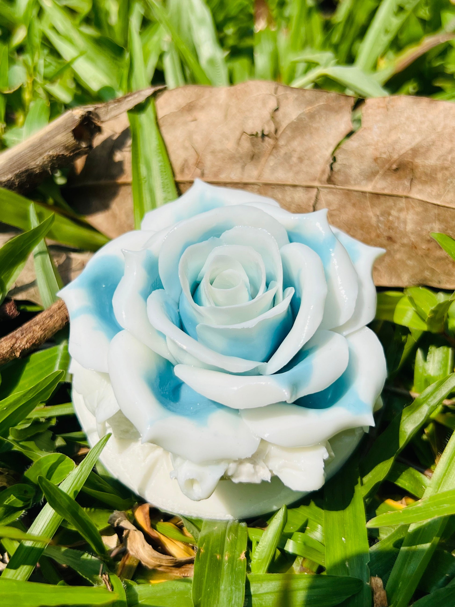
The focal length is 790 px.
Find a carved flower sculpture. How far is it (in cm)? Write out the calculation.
Position in the image: (230, 340)
Opposite edges: (62, 289), (380, 387)
Size in pixels = sqrt((380 - 62)^2 + (387 - 289)^2) = 333 px
Actual size: about 6.8 cm
Depth = focal length * actual size / size in pixels = 790 * 6.8 / 333 = 16.1 cm
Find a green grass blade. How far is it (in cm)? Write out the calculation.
Position in the image: (44, 267)
Opposite edges: (32, 203), (51, 304)
Size in pixels = sqrt((51 - 32)^2 + (304 - 203)^2) = 103 px
Actual size: about 2.7 cm
Depth = focal length * actual size / size in pixels = 790 * 2.7 / 103 = 20.7 cm
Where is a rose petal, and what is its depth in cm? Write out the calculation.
Position in the image: (277, 385)
Opposite edges: (197, 391), (348, 360)
Size in pixels = sqrt((348 - 197)^2 + (391 - 360)^2) = 154 px
Actual size: about 3.0 cm
Depth = focal length * actual size / size in pixels = 790 * 3.0 / 154 = 15.4 cm
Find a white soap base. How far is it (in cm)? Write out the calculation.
Position in the image: (167, 490)
Opposite edges: (103, 463), (329, 476)
Size in pixels = sqrt((329 - 103)^2 + (476 - 463)^2) = 226 px
Actual size: about 5.0 cm
Depth = focal length * actual size / size in pixels = 790 * 5.0 / 226 = 17.5 cm
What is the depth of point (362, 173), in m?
0.21
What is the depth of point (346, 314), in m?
0.17
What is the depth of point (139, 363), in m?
0.16
